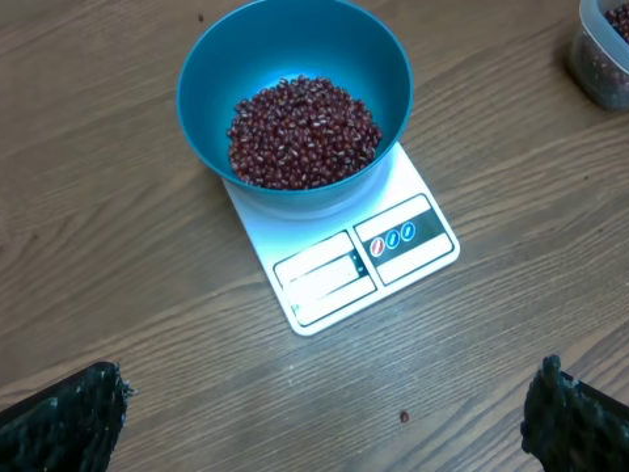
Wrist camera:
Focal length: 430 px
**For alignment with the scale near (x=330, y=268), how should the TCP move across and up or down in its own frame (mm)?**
Left by 1 mm / down by 102 mm.

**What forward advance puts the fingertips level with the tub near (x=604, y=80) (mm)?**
328 mm.

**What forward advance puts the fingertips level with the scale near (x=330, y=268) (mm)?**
228 mm.

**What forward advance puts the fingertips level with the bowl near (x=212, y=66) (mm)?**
286 mm.

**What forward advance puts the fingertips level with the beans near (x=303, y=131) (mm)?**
270 mm.

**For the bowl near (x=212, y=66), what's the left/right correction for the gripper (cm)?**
Left by 9.3 cm.

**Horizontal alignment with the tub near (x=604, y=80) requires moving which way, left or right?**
Right.

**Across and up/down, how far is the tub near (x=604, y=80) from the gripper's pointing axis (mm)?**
Right by 242 mm / up by 32 mm.

